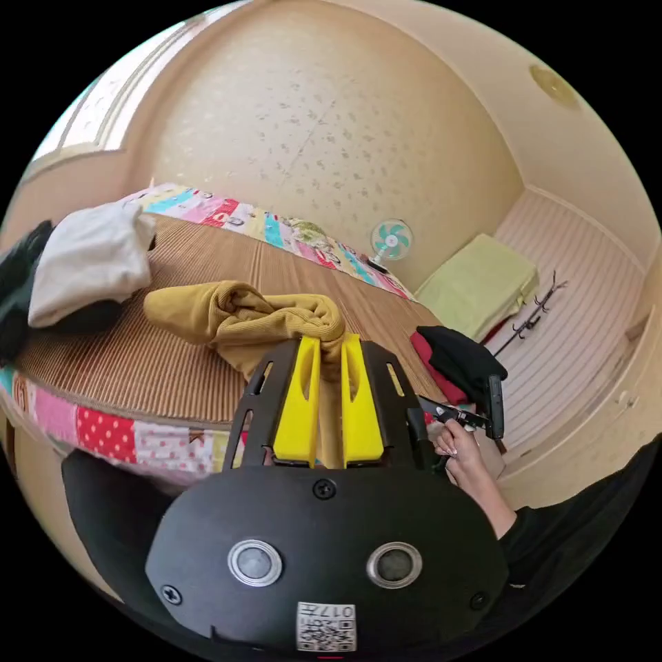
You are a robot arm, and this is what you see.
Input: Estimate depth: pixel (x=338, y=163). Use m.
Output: 1.461 meters.
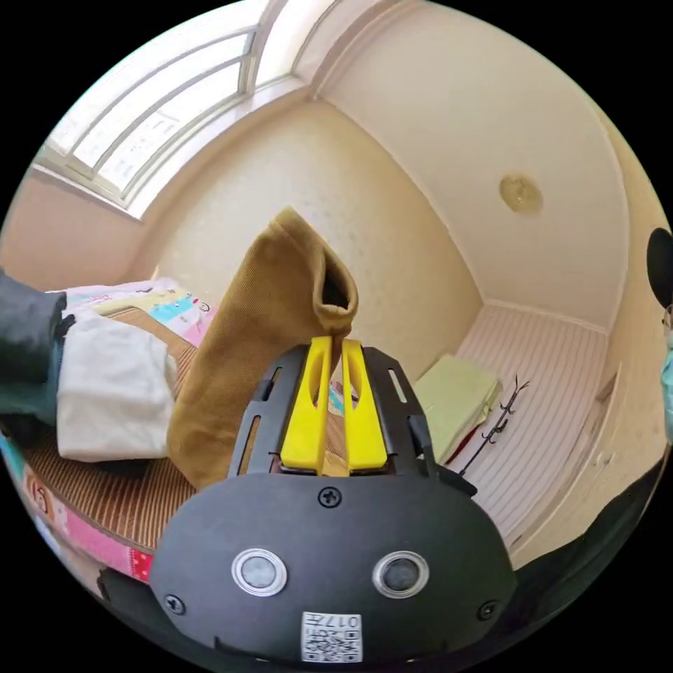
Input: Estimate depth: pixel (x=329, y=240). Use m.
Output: 1.997 meters.
